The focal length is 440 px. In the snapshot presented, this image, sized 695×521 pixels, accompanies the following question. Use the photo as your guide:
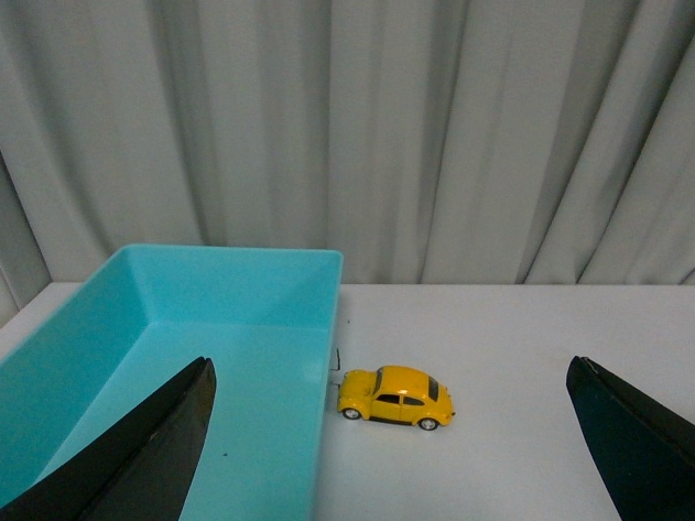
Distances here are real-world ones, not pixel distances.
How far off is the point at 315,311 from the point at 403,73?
0.890 feet

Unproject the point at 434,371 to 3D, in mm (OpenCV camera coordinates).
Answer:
(92, 118, 465)

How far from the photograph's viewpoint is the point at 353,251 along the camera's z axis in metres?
0.578

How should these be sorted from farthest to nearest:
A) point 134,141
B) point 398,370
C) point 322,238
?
1. point 322,238
2. point 134,141
3. point 398,370

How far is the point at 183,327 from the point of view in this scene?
51.3 cm

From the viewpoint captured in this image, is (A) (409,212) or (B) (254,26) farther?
(A) (409,212)

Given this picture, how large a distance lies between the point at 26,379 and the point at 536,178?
52.8 cm

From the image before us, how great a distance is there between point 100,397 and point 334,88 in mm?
385

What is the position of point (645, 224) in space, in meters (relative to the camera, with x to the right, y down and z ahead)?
(0.370, -0.045, 0.543)

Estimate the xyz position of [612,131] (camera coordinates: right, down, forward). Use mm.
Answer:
(288, -140, 477)

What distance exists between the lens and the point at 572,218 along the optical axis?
53.9 centimetres

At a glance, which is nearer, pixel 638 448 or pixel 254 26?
pixel 638 448

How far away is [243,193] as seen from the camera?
519mm

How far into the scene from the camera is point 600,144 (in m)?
0.484

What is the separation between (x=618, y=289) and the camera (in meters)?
0.608

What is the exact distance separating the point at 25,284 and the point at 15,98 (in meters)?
0.231

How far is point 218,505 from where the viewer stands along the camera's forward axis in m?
0.332

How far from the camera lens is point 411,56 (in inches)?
17.43

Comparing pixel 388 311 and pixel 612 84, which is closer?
pixel 612 84

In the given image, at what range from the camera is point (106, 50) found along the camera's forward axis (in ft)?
1.388

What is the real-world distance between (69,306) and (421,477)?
13.57 inches

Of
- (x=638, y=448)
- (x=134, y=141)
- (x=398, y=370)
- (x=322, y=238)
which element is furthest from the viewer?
(x=322, y=238)

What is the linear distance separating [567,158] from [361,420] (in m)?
0.372
